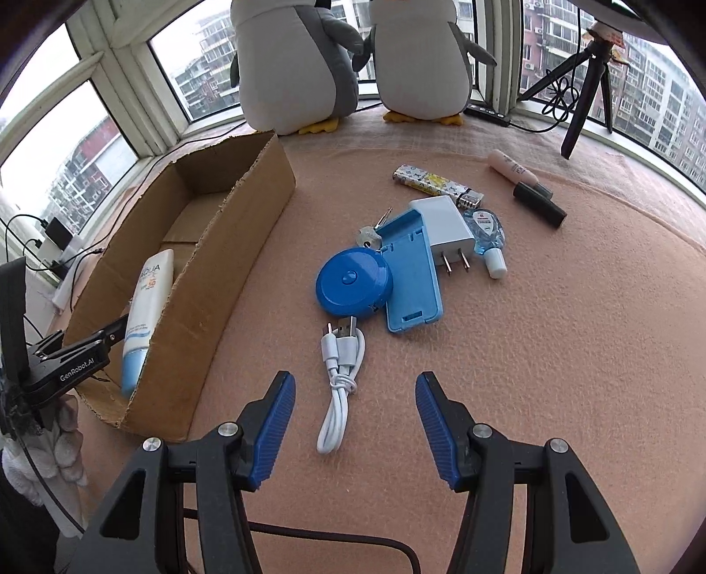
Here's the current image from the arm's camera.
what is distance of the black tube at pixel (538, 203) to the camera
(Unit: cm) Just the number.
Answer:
17.9
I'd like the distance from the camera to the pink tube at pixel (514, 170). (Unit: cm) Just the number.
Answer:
19.4
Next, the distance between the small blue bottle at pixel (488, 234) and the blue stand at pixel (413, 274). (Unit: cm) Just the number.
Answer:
6.3
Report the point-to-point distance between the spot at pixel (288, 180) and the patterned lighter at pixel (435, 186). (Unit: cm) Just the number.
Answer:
13.1
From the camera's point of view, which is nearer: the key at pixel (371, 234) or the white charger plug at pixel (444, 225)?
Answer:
white charger plug
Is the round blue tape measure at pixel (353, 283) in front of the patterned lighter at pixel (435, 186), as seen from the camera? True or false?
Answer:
True.
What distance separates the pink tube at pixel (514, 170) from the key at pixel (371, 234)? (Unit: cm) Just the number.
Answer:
15.1
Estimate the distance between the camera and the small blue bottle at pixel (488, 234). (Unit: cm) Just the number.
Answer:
16.5
